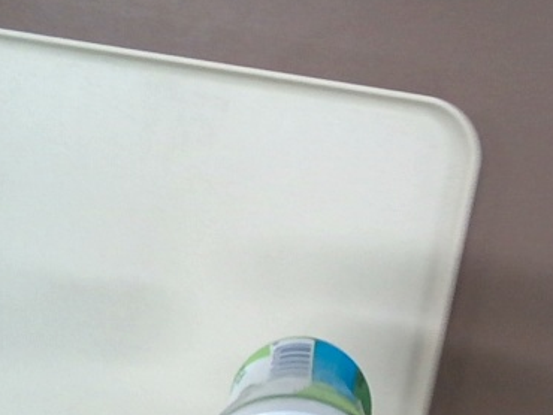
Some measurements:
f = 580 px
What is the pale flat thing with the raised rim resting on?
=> A brownish surface
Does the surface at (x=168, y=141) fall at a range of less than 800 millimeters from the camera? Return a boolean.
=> true
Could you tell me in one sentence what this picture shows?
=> A pale, round-cornered tray lies on a brownish surface, with a blue, green and white labelled container partly in view at the bottom.
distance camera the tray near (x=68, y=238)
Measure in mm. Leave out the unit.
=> 368
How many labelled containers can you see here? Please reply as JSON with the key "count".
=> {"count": 1}
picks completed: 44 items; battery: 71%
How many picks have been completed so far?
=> 44 items
